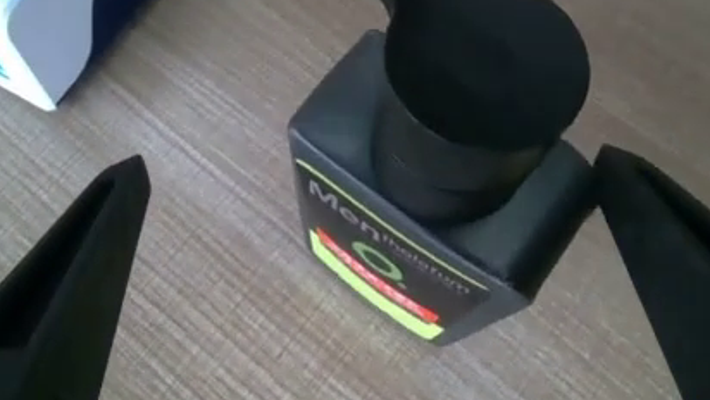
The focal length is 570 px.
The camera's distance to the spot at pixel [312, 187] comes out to 129 mm.
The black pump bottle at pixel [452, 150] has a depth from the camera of 82 mm.
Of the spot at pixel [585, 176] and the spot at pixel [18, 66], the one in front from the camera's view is the spot at pixel [585, 176].
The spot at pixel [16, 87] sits 209 mm from the camera.
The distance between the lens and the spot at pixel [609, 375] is 205 mm.
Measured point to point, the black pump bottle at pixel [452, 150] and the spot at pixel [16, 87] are 196 mm apart.
